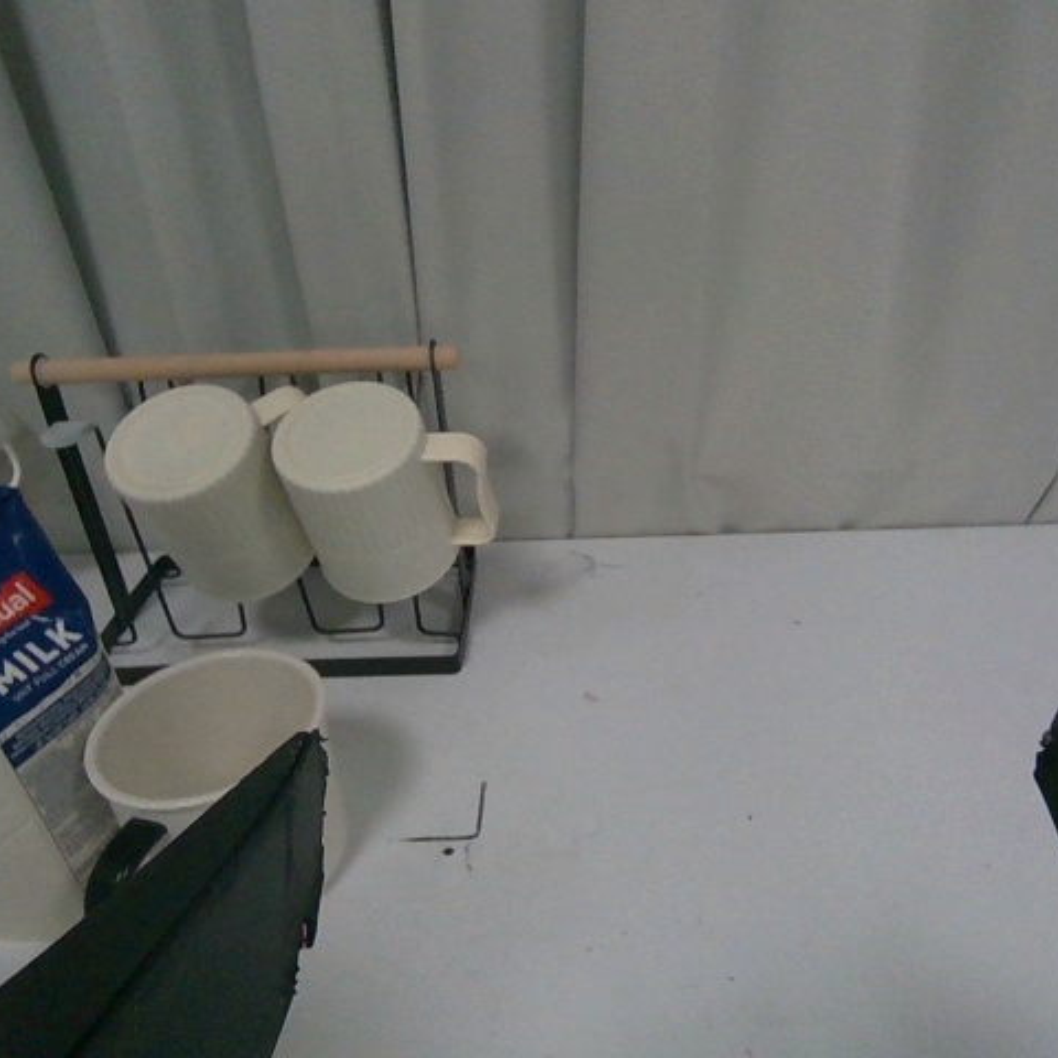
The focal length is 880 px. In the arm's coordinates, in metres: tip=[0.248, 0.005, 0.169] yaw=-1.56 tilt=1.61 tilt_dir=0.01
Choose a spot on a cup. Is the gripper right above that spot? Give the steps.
Cup: pixel (201, 726)
Going straight down, the gripper lands: below the picture
Offset right in the picture ≈ -0.185 m
Offset up in the picture ≈ 0.237 m
Picture right, in the arm's axes = (cos(yaw), sin(yaw)) = (cos(-1.56), sin(-1.56)) = (0.011, -1.000)
Picture up, in the arm's axes = (-sin(yaw), cos(yaw)) = (1.000, 0.011)
Move = offset right · picture right + offset up · picture up = -0.185 · (0.011, -1.000) + 0.237 · (1.000, 0.011) = (0.235, 0.188) m
Target = tip + move = (0.248, 0.005) + (0.235, 0.188) = (0.483, 0.193) m
Length of the move = √(0.235² + 0.188²) = 0.301 m
Lined up (within 0.02 m)? 0.301 ≥ 0.02, so no
